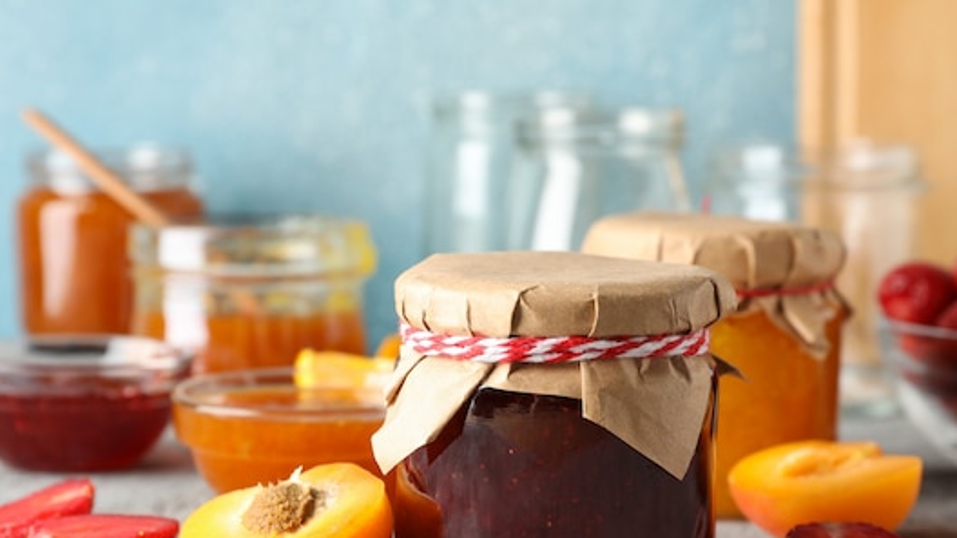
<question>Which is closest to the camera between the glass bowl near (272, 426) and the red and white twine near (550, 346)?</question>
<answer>red and white twine</answer>
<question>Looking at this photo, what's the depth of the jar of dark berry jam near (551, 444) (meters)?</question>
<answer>0.568</answer>
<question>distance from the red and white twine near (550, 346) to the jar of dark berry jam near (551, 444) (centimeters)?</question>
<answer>2.3</answer>
